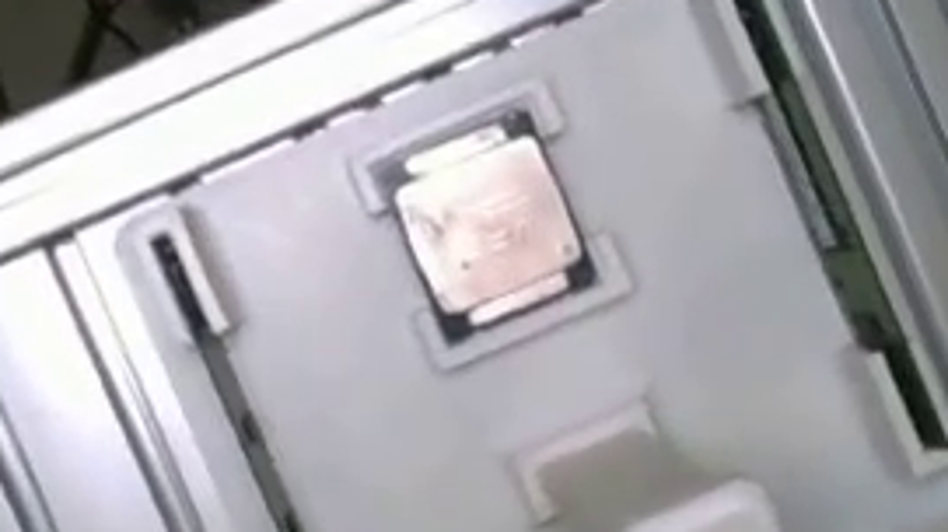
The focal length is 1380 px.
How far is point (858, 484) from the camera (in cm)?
38.5
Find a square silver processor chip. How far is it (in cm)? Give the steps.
Pixel: (494, 243)
Edges: (451, 140), (525, 311)
Size in pixels = √((525 - 451)² + (311 - 140)²) = 186 px
True size ≈ 5.1 cm
Depth = focal length · true size / size in pixels = 1380 · 5.1 / 186 = 37.8 cm
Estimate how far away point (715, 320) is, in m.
0.386
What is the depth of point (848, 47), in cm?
39.0
